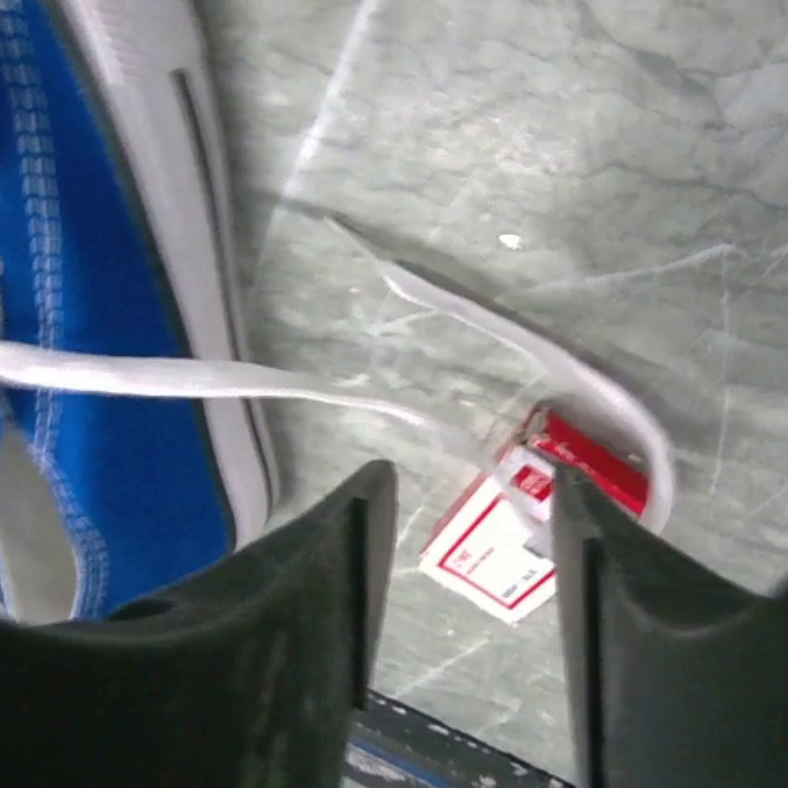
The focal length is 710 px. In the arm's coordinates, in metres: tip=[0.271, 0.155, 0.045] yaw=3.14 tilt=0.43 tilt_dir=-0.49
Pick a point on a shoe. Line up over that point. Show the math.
Shoe: at (10, 168)
Where the gripper would land: (537, 375)
Error right in the picture: about -0.098 m
Error up in the picture: about 0.055 m
Picture right, in the arm's axes = (cos(yaw), sin(yaw)) = (cos(3.14), sin(3.14)) = (-1.000, 0.002)
Picture up, in the arm's axes = (-sin(yaw), cos(yaw)) = (-0.002, -1.000)
Move = error right * picture right + error up * picture up = -0.098 * (-1.000, 0.002) + 0.055 * (-0.002, -1.000) = (0.098, -0.055) m
Target = tip + move = (0.271, 0.155) + (0.098, -0.055) = (0.369, 0.100) m
Distance to move = sqrt(0.098^2 + (-0.055)^2) = 0.112 m
Lined up to begin with (within 0.02 m)? 0.112 >= 0.02, so no
